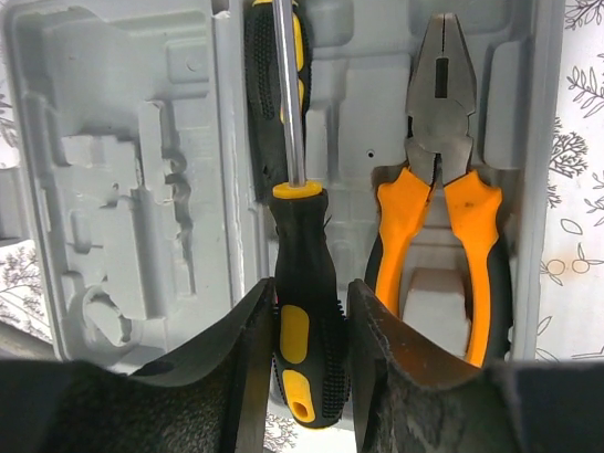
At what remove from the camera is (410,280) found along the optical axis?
180 millimetres

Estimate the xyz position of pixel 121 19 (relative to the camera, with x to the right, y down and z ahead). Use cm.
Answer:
(-8.3, -9.6, 20.2)

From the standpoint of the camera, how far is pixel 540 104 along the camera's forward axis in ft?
0.47

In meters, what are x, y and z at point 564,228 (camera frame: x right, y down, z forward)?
(0.105, 0.001, 0.168)

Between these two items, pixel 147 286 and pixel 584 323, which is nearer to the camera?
pixel 584 323

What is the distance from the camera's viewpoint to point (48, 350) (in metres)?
0.29

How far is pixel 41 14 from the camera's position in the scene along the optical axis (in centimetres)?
22.2

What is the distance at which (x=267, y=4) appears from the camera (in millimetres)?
166

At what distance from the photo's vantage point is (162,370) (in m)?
0.07

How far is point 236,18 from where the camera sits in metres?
0.17

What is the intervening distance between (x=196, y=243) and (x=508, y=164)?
0.487ft

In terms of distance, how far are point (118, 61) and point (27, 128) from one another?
2.40 inches

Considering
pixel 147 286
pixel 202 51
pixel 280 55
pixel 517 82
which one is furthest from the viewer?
pixel 147 286

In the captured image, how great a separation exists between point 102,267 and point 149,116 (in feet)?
0.31

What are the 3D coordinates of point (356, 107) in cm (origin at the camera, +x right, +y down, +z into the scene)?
(2.1, -4.6, 17.0)

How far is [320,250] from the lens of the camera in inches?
5.00

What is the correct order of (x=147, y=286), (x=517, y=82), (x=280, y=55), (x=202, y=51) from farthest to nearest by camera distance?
(x=147, y=286) > (x=202, y=51) > (x=517, y=82) > (x=280, y=55)

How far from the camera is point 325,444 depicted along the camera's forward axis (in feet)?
0.75

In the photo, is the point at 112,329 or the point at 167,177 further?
the point at 112,329

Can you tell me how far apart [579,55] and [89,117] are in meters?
0.23

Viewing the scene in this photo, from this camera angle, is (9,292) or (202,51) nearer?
(202,51)
